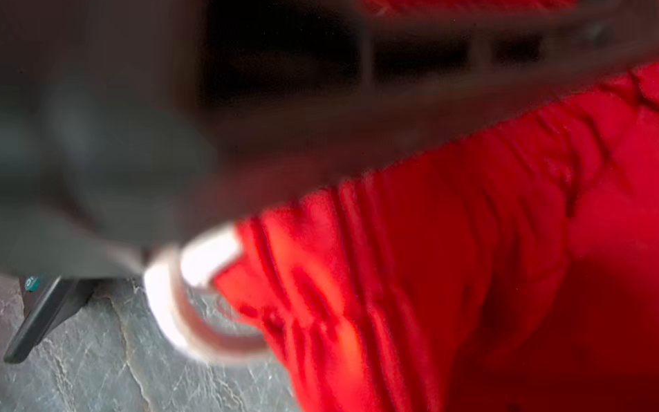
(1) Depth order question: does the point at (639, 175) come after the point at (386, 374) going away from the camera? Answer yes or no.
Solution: yes
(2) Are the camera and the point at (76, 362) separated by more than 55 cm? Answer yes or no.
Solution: no
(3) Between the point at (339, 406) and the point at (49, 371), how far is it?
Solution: 24.5 cm
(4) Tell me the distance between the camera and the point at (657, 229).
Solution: 11.6 cm
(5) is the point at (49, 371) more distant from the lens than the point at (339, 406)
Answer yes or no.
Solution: yes
